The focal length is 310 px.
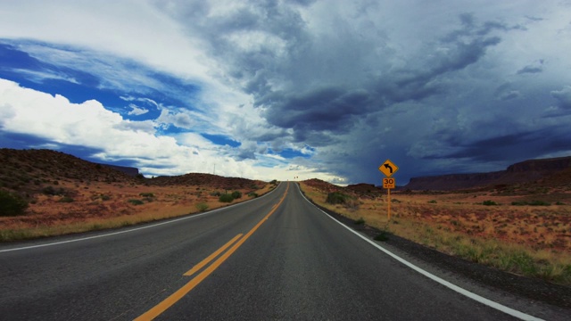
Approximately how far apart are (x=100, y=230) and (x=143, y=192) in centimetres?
4835

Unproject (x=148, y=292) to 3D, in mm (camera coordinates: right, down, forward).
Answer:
(-2056, 1989, 4684)

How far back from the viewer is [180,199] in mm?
41625

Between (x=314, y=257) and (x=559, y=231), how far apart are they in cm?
2226

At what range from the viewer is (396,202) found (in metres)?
52.0

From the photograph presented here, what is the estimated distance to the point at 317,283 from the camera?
17.9 ft

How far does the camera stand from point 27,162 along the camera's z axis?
5856 centimetres

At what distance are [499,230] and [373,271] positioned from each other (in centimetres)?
1982

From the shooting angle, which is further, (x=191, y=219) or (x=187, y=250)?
(x=191, y=219)

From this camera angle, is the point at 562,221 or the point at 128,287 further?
the point at 562,221

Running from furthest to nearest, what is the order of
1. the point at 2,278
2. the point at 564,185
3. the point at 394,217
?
the point at 564,185 → the point at 394,217 → the point at 2,278

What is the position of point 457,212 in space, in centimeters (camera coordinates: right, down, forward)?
(1923, 584, 3494)

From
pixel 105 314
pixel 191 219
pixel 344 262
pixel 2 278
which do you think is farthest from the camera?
pixel 191 219

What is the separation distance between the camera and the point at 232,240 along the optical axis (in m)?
10.2

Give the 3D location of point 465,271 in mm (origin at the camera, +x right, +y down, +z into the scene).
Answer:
(3815, 2357, 6621)

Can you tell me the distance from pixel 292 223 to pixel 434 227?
835 centimetres

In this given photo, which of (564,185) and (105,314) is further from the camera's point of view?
(564,185)

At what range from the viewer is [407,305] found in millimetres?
4395

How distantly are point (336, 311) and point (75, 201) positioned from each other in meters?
36.3

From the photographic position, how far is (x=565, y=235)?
19531mm

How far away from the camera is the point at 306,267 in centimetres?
671

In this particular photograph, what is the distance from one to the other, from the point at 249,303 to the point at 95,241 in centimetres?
769

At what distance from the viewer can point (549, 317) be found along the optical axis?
407 cm
